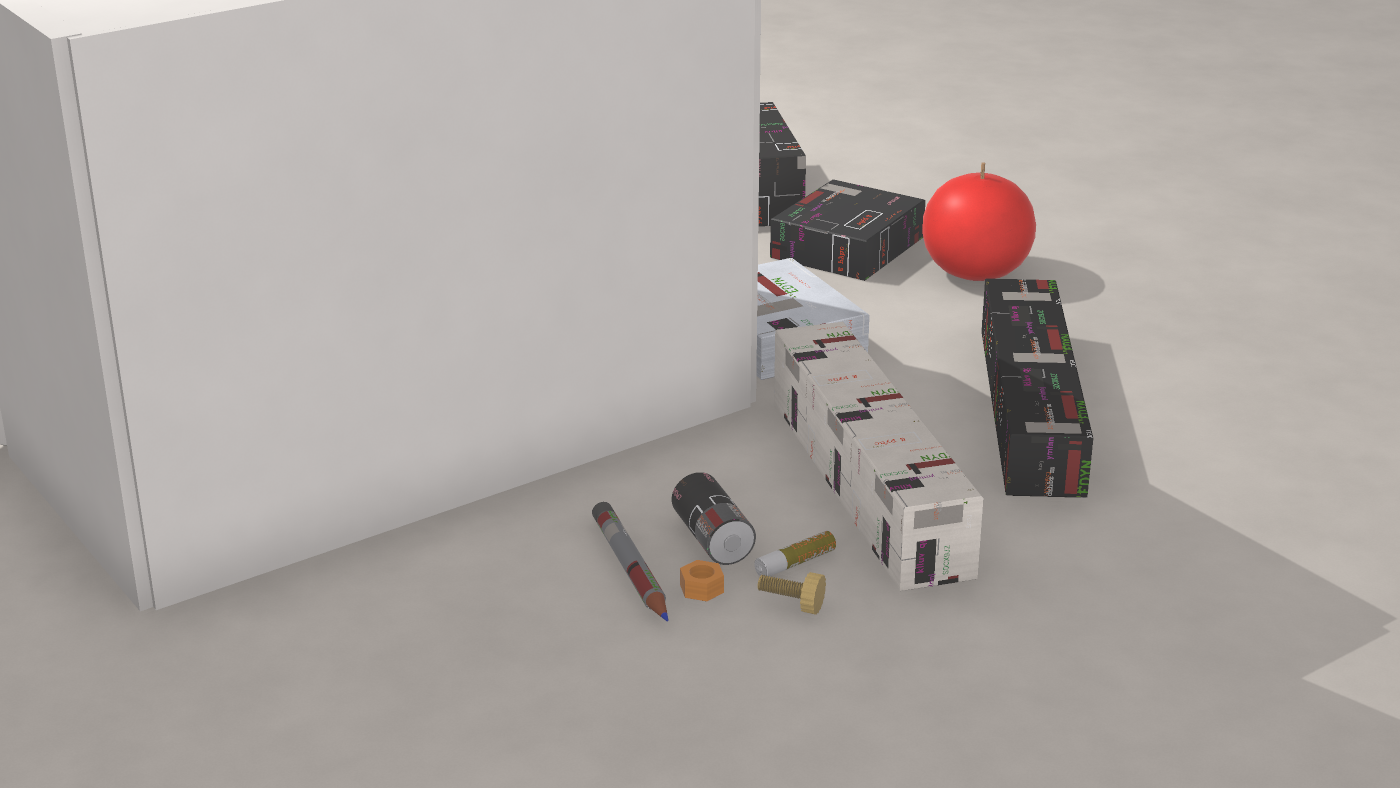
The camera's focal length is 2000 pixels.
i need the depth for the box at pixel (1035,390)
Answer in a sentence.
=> The box at pixel (1035,390) sits about 107.4 cm away.
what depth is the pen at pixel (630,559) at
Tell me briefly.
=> Estimated at 97.4 cm.
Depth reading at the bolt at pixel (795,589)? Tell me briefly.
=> 94.8 cm or so.
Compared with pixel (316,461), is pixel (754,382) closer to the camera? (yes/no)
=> no
